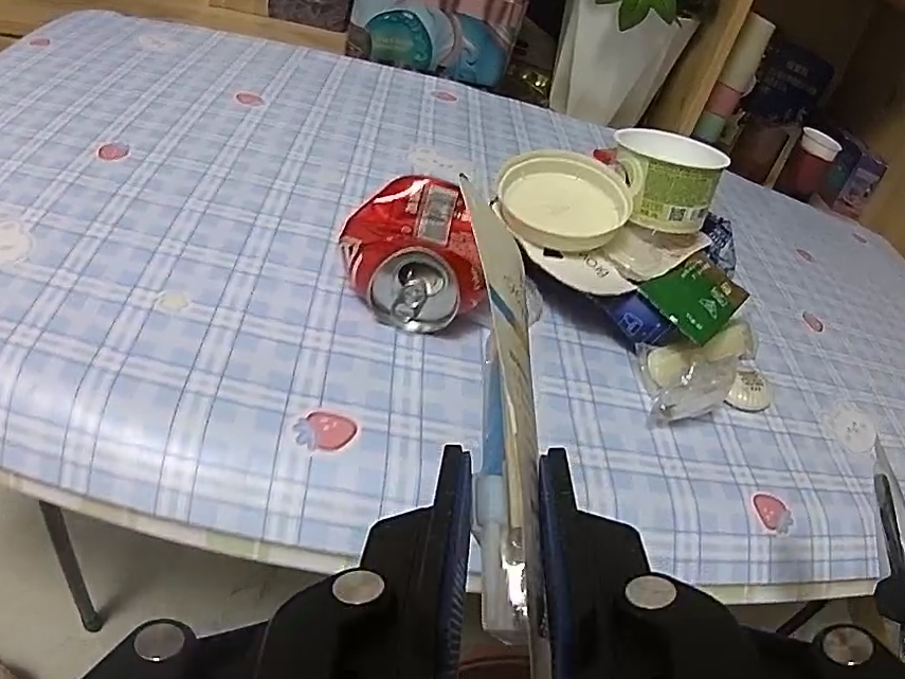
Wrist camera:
If you faced the camera, which of your ears, right or left, would be farther from the green paper cup?
Right.
Looking at this photo directly, which side of the picture is the green paper cup on, left or right?
Right.
